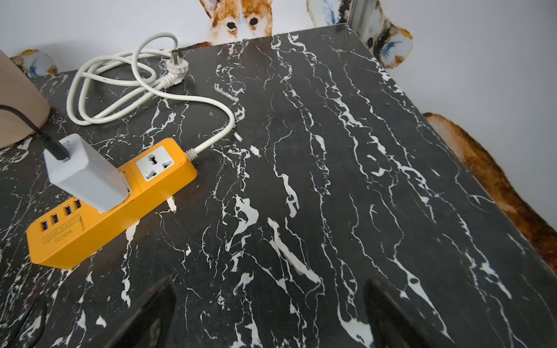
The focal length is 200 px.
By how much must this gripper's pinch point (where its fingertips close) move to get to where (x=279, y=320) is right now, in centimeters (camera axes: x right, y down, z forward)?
(0.7, 6.2, 6.9)

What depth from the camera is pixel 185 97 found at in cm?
30.8

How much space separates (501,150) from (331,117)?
0.666ft

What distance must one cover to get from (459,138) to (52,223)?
501mm

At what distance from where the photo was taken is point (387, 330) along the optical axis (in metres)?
0.081

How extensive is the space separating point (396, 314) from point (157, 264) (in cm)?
20.2

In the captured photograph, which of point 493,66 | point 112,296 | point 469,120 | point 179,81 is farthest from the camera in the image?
point 179,81

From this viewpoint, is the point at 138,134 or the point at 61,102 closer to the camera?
the point at 138,134

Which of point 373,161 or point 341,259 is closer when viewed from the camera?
point 341,259

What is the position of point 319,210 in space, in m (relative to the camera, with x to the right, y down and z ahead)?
(0.053, 0.034, 0.210)

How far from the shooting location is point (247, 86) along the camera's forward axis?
32.5 cm

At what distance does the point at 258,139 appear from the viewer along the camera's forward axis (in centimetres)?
26.5

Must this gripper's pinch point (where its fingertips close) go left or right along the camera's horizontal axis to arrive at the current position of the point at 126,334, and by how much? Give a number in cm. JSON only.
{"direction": "left", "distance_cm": 4.6}

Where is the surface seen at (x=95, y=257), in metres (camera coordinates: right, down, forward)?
(-0.181, 0.078, 0.202)

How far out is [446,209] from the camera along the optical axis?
0.201 m

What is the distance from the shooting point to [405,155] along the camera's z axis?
9.31 inches

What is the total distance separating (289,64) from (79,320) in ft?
1.344

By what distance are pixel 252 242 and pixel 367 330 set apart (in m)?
0.117

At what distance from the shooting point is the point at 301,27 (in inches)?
17.24

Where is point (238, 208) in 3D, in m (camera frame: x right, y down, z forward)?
(-0.035, 0.033, 0.217)

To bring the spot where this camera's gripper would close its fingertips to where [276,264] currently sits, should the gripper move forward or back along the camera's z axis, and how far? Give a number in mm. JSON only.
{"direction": "forward", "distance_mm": 91}

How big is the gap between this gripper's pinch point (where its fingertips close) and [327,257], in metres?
0.107

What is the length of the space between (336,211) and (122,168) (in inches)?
9.48

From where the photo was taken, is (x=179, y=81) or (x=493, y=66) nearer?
(x=493, y=66)

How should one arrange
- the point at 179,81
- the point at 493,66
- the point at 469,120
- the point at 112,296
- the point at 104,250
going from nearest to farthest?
1. the point at 112,296
2. the point at 104,250
3. the point at 493,66
4. the point at 469,120
5. the point at 179,81

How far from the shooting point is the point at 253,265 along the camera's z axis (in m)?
0.186

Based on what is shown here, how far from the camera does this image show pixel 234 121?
0.272 m
